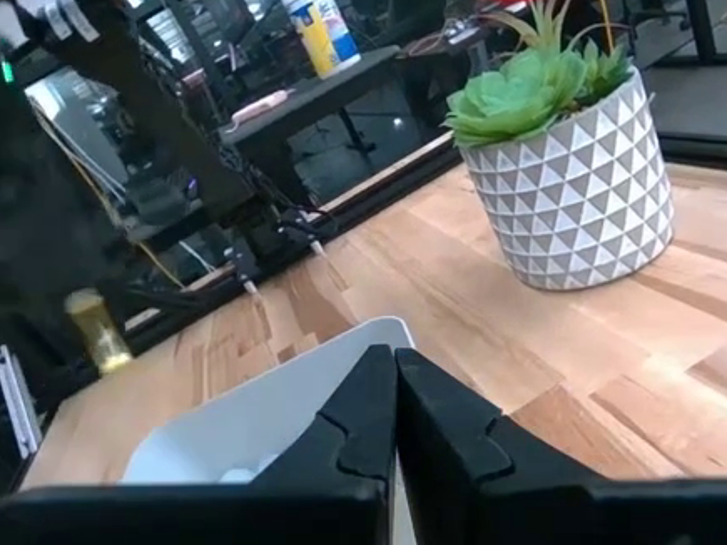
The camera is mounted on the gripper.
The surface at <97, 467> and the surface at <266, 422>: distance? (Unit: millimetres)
about 281mm
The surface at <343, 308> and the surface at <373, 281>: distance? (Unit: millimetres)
about 47mm
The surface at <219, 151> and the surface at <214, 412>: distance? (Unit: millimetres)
about 379mm
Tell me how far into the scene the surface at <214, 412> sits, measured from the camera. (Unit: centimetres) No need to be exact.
about 36cm
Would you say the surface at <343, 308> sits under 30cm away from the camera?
no
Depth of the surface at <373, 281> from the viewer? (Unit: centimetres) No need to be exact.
about 60cm
